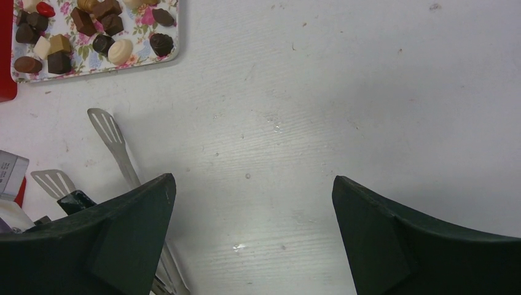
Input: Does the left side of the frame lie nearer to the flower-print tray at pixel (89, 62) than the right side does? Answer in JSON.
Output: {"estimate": "yes"}
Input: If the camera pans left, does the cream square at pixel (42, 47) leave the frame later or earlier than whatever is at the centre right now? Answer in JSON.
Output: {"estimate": "later"}
